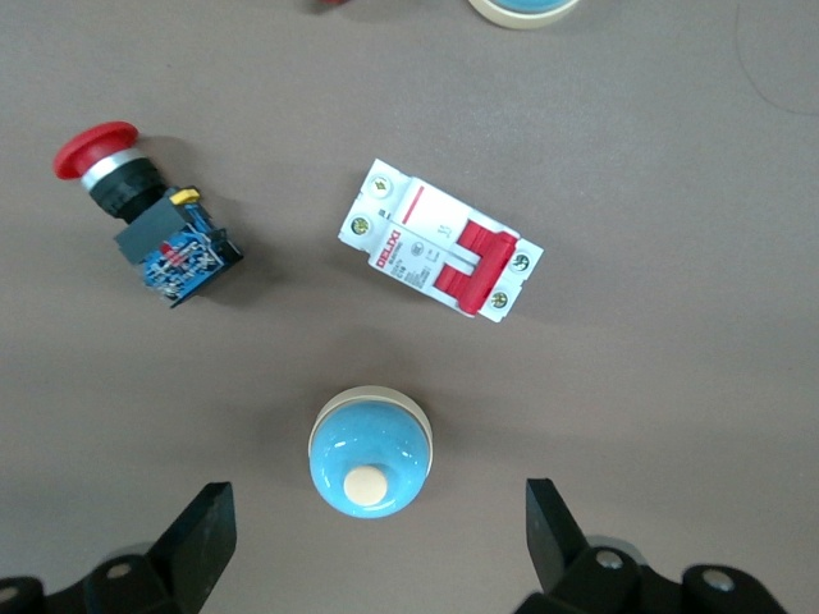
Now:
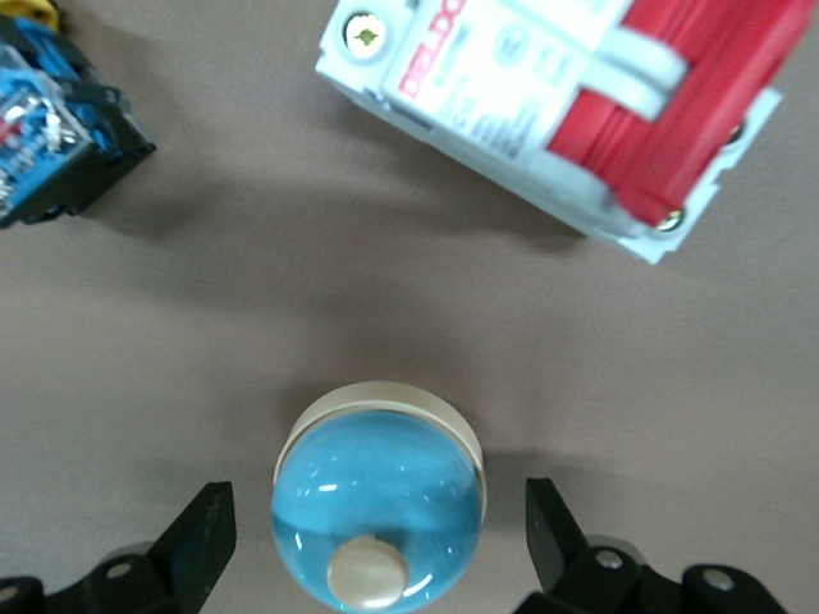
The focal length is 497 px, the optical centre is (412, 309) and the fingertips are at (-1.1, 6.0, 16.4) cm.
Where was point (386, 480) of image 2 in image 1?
[374, 437]
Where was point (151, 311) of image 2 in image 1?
[237, 346]
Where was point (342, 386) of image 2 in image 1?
[349, 387]
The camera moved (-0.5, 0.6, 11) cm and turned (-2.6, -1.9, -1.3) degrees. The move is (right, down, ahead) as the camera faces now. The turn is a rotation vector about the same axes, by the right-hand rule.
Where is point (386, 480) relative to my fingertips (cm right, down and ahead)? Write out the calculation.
Match in image 1: (374, 437)
Lens distortion: small
Corrected for the turn = (374, 437) rotated by (2.6, 1.9, 1.3) degrees = (388, 412)
Disparity in y = 412 - 480 = -68 px
Pixels from centre = 412 - 309 = 103 px
Depth = (focal length * move down - pixels from centre * move ahead) / disparity = (497 * 0.6 - 103 * 11) / (-68) = (298.2 - 1133) / (-68) = -834.8 / (-68) = 12.3 cm
Right of the camera = (x - centre x) * depth / focal length = (386 - 412) * 12.3 / 497 = -0.6 cm
Down from the camera = (y - centre y) * depth / focal length = (480 - 309) * 12.3 / 497 = 4.2 cm
From the fingertips = (right, down, depth) - fingertips = (-0.6, 4.2, 12.3) - (-1.1, 6.0, 16.4) = (0.5, -1.8, -4.1) cm
Would the fingertips close on that exact spot? no
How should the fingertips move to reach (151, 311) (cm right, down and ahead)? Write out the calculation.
Match in image 1: (237, 346)
Lens distortion: small
Corrected for the turn = (237, 346) rotated by (2.6, 1.9, 1.3) degrees = (255, 319)
Disparity in x = 255 - 151 = 104 px
Pixels from centre = 255 - 412 = -157 px
Depth = (focal length * move right - pixels from centre * move ahead) / disparity = (497 * (-0.5) - (-157) * 11) / 104 = (-248.5 - (-1727)) / 104 = 1478.5 / 104 = 14.2 cm
Right of the camera = (x - centre x) * depth / focal length = (151 - 412) * 14.2 / 497 = -7.5 cm
Down from the camera = (y - centre y) * depth / focal length = (311 - 309) * 14.2 / 497 = 0.1 cm
From the fingertips = (right, down, depth) - fingertips = (-7.5, 0.1, 14.2) - (-1.1, 6.0, 16.4) = (-6.4, -5.9, -2.2) cm
Would the fingertips close on that exact spot? no
